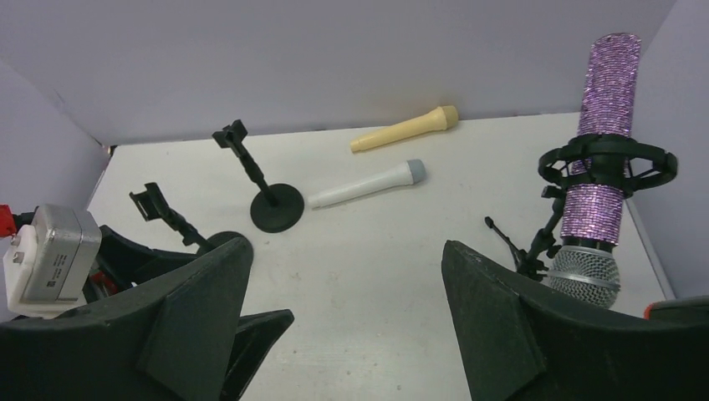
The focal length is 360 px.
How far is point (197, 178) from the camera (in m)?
0.82
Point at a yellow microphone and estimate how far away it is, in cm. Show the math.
Position in the image: (439, 120)
Edge pixels: (351, 141), (457, 114)
Size in pixels = sqrt((457 - 351)**2 + (141 - 114)**2) = 109 px
Physical size ~ 22.7 cm
Distance from the camera = focal length * physical size / size in pixels = 360 * 22.7 / 109 = 75.0 cm
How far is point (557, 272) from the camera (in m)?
0.29
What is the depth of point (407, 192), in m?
0.71
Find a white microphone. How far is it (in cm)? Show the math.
Position in the image: (407, 175)
Edge pixels: (310, 206), (424, 167)
Size in pixels = sqrt((424 - 310)**2 + (206 - 167)**2) = 120 px
Physical size ~ 23.3 cm
Distance from the camera = focal length * physical size / size in pixels = 360 * 23.3 / 120 = 69.9 cm
